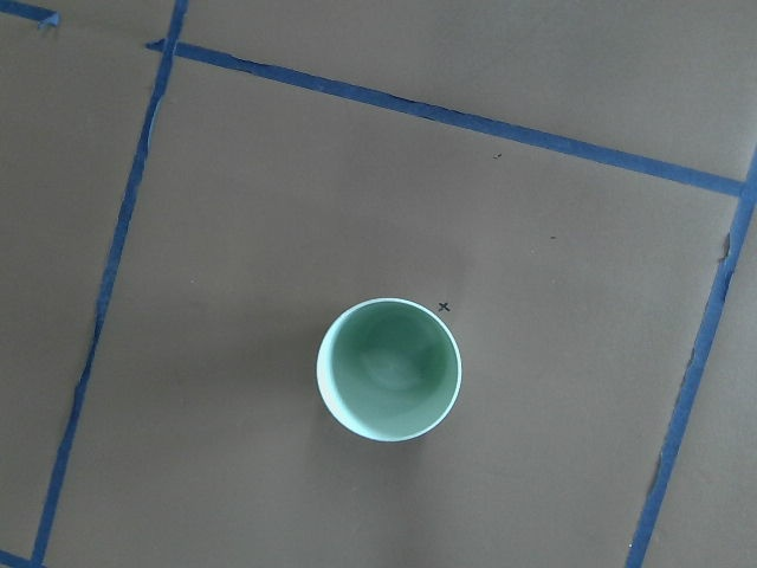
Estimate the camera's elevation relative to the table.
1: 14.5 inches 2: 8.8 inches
1
